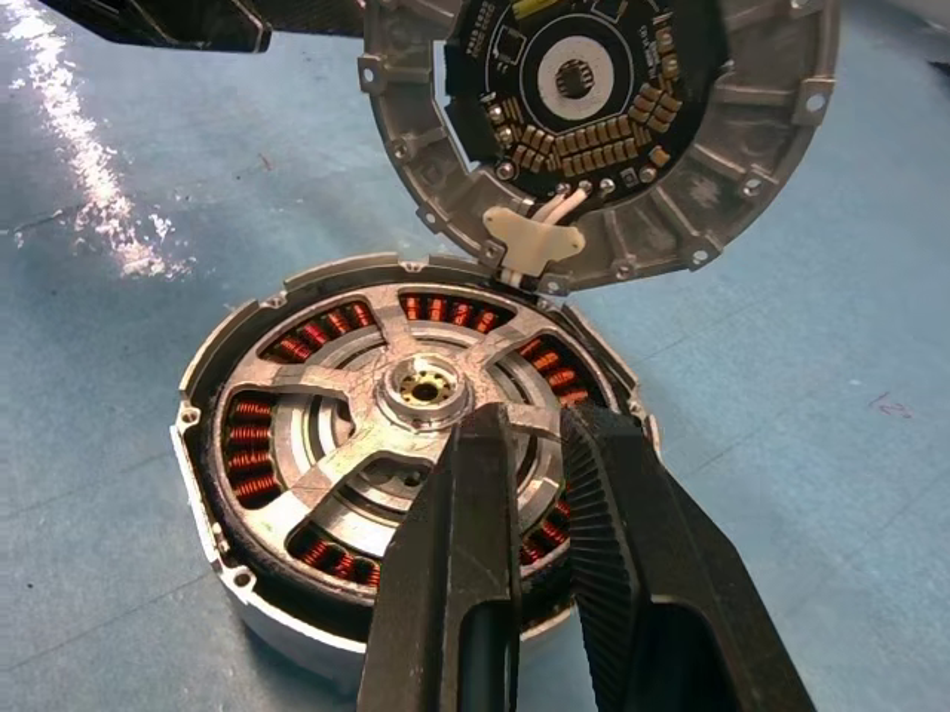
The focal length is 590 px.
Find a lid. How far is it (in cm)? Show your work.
Pixel: (612, 137)
Opposite edges: (386, 146), (806, 146)
Size in the image = 806 - 386 = 420 px
Actual size ≈ 9.0 cm
Distance from the camera = focal length × actual size / size in the image = 590 × 9.0 / 420 = 12.6 cm
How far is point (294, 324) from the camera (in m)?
0.13
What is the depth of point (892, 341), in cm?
19.5
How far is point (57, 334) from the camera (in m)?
0.16
